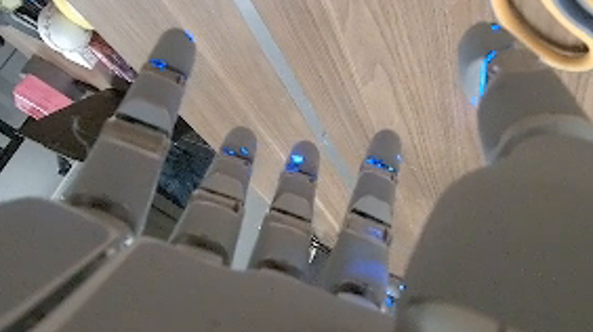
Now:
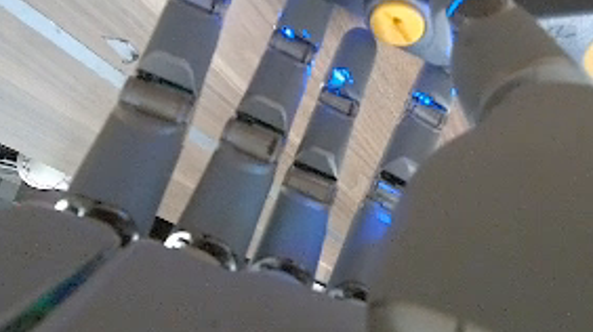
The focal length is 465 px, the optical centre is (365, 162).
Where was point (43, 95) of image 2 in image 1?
out of view
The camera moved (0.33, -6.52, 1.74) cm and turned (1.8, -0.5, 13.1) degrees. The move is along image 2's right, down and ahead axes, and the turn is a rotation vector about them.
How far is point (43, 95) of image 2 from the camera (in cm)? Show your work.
Same point in image 1: out of view, so can't triangulate
Depth ~ 31.2 cm
